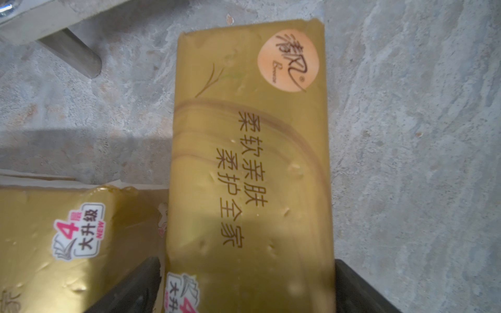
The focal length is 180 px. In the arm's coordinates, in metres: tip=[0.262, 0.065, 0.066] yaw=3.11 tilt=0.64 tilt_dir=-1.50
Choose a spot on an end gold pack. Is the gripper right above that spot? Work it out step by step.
End gold pack: pixel (251, 245)
Where the gripper would land: (244, 264)
Gap right in the image ~ 0.005 m
Gap up in the image ~ 0.015 m
Image right, in the arm's axes = (cos(yaw), sin(yaw)) = (cos(3.11), sin(3.11)) = (-1.000, 0.032)
Image up, in the arm's axes = (-sin(yaw), cos(yaw)) = (-0.032, -1.000)
Move = gap right * image right + gap up * image up = 0.005 * (-1.000, 0.032) + 0.015 * (-0.032, -1.000) = (-0.005, -0.015) m
New position = tip + move = (0.262, 0.065) + (-0.005, -0.015) = (0.257, 0.050) m
Distance to move = sqrt((-0.005)**2 + (-0.015)**2) = 0.016 m
Lined up (within 0.02 m)? 0.016 < 0.02, so yes
